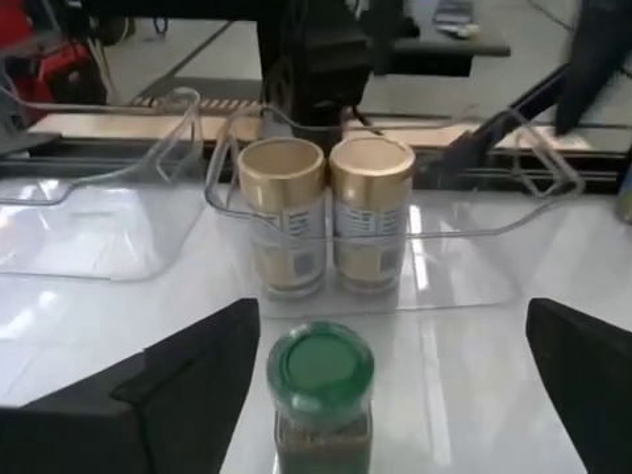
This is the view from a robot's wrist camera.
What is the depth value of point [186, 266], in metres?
0.388 m
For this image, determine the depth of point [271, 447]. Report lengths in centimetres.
25.8 cm
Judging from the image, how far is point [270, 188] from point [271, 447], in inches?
6.3 in
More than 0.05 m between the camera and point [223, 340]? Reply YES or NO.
YES
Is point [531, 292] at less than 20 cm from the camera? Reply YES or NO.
NO
